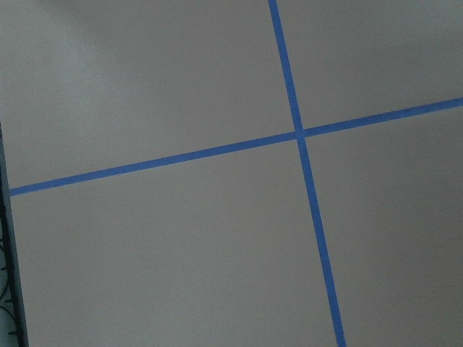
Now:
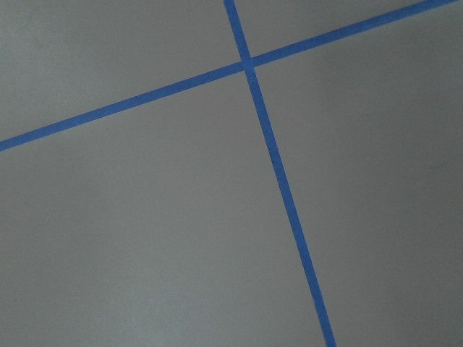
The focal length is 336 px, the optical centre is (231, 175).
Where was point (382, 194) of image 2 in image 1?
[407, 257]
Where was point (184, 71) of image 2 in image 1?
[247, 134]
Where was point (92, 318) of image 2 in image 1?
[138, 335]
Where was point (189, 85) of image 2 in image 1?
[249, 145]
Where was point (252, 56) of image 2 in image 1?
[304, 128]
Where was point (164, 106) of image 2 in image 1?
[226, 160]
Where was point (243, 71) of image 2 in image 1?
[295, 140]
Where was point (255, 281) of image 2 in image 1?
[286, 321]
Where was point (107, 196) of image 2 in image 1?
[168, 228]
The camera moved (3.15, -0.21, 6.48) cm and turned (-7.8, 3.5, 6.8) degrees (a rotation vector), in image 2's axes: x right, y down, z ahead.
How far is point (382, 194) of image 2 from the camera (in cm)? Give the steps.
Match in image 1: (407, 257)
Lens distortion: small
With the camera's turn undone = (407, 257) rotated by (7.8, -3.5, -6.8) degrees = (384, 189)
Parallax in y = 189 - 194 = -5 px, too small to triangulate
Depth ≈ 33.5 cm
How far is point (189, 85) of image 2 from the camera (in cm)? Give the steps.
Match in image 1: (249, 145)
Lens distortion: small
With the camera's turn undone = (249, 145) rotated by (7.8, -3.5, -6.8) degrees = (222, 97)
Parallax in x = 222 - 189 = 33 px
Pixels from centre = 222 - 231 = -9 px
Depth = (focal length * move right - pixels from centre * move ahead) / parallax = (336 * 3.15 - (-9) * 6.48) / 33 = (1058.4 - (-58.32)) / 33 = 1116.72 / 33 = 33.8 cm
